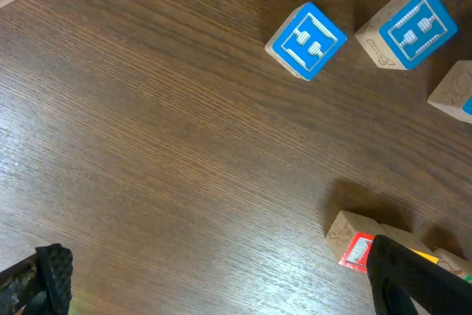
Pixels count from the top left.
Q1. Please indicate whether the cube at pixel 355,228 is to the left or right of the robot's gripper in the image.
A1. right

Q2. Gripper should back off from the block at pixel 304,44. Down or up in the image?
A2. down

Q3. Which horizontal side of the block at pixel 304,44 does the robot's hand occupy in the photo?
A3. left

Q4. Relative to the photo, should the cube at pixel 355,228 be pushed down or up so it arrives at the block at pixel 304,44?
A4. up

